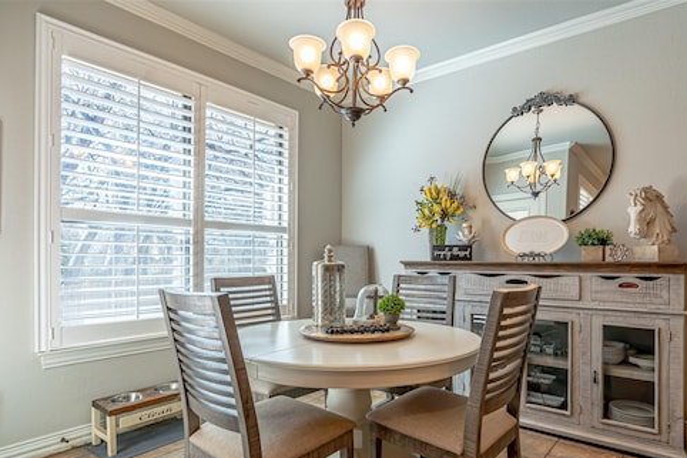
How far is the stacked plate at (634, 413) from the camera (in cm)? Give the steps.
Edges: (607, 408), (655, 416)
Real span ≈ 28.6 cm
Span in the image = √((655 − 607)² + (416 − 408)²) = 49 px
Focal length ≈ 410 px
Depth = focal length × real span / span in the image = 410 × 28.6 / 49 = 239.3 cm
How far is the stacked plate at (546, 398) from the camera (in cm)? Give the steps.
Edges: (526, 396), (564, 403)
Real span ≈ 25.4 cm
Span in the image = √((564 − 526)² + (403 − 396)²) = 39 px
Depth = focal length × real span / span in the image = 410 × 25.4 / 39 = 267.0 cm
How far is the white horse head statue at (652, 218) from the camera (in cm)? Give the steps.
Edges: (652, 185), (652, 244)
Real span ≈ 34.9 cm
Span in the image = 244 − 185 = 59 px
Depth = focal length × real span / span in the image = 410 × 34.9 / 59 = 242.5 cm
